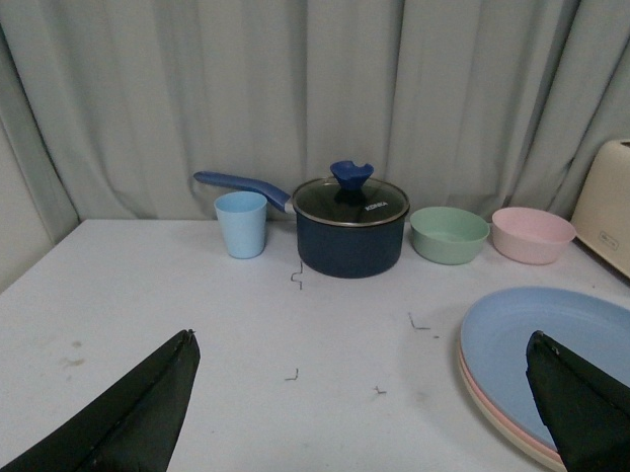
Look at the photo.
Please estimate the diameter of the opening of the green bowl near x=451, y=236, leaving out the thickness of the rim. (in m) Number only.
0.104
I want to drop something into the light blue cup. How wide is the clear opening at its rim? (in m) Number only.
0.067
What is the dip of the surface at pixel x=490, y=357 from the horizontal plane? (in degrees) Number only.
16
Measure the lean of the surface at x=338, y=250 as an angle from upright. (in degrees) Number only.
5
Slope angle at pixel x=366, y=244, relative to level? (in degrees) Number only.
84
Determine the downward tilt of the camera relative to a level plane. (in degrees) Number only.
29
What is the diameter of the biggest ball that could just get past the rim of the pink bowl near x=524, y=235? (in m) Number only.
0.104
